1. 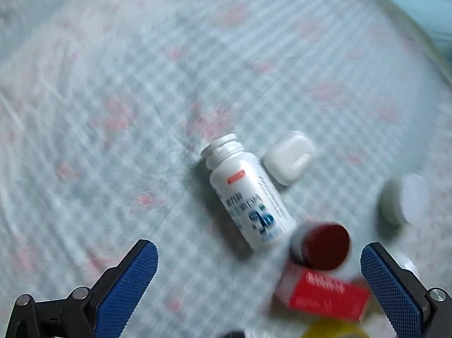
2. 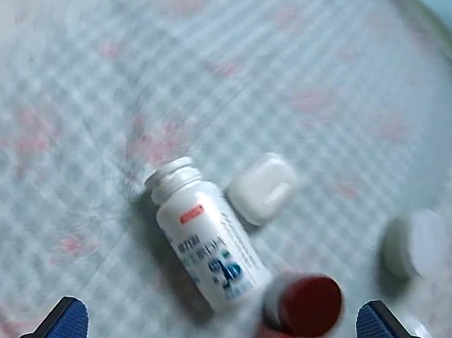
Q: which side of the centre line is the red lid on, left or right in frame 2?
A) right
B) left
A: A) right
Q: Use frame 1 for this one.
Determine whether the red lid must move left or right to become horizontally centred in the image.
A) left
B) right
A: A) left
